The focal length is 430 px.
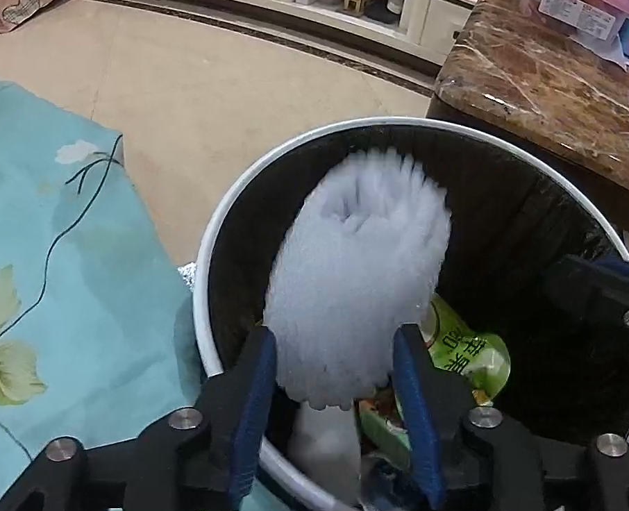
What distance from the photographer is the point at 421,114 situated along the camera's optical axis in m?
1.064

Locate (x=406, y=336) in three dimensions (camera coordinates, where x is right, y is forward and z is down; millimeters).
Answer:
(24, 111, 22)

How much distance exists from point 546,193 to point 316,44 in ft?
3.964

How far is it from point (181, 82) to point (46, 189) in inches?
39.51

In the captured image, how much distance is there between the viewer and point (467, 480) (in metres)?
0.067

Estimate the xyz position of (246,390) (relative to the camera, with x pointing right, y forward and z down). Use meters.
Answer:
(-0.015, 0.092, 0.030)

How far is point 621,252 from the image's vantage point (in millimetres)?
169

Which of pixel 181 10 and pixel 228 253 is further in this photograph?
pixel 181 10

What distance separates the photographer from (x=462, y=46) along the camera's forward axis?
396 mm

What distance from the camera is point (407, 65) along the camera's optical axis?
1.186 meters

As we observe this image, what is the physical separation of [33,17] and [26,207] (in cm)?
185.8

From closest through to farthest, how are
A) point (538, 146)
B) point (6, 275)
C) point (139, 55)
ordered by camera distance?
point (6, 275) → point (538, 146) → point (139, 55)

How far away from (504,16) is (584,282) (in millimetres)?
526

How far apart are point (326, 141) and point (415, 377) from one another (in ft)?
0.437

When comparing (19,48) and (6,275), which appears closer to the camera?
(6,275)

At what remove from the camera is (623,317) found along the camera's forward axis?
0.102 meters

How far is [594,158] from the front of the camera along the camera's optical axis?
12.35 inches

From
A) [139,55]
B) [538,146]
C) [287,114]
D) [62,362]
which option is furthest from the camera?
[139,55]

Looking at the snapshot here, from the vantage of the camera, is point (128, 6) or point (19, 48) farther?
point (128, 6)

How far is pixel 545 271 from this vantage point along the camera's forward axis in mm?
214

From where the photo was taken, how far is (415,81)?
1.161 metres

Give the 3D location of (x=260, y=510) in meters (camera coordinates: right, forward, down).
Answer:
(-0.018, 0.118, 0.081)

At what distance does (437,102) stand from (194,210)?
0.568 metres
